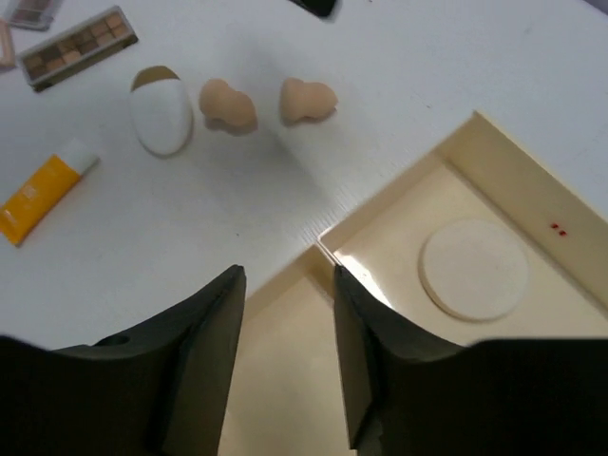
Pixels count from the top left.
Check: the round cream puff seen at (474, 269) lies to the left of the end effector? No.
Tell me how much farther the gripper must advance to line up with the round cream puff seen at (474, 269). Answer in a sentence. The fingertips would come level with the round cream puff seen at (474, 269) after a forward move of 9.2 cm.
How big is the gap between the gripper tips and the peach egg sponge seen at (306, 100)? Answer in a sentence. The straight-line distance between the gripper tips and the peach egg sponge seen at (306, 100) is 25.0 cm.
